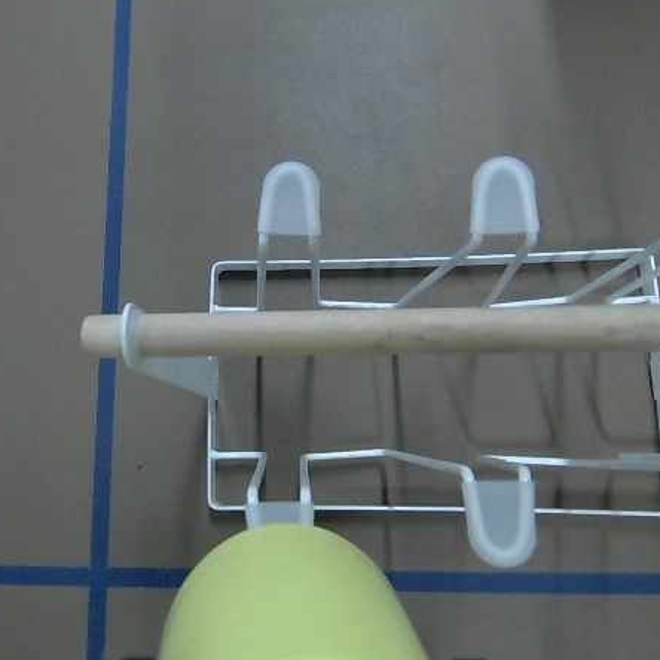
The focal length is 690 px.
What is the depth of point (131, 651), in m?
0.356
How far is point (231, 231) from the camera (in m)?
0.393
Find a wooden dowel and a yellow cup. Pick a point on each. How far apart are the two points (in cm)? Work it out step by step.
Wooden dowel: at (631, 327), depth ≈ 18.7 cm
Yellow cup: at (287, 598), depth ≈ 14.9 cm
Offset across the image ≈ 11.2 cm
Depth offset = 18.7 - 14.9 = 3.8 cm
Total distance = sqrt(offset across the image^2 + depth offset^2) = sqrt(11.2^2 + 3.8^2) = 11.8 cm
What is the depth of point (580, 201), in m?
0.372
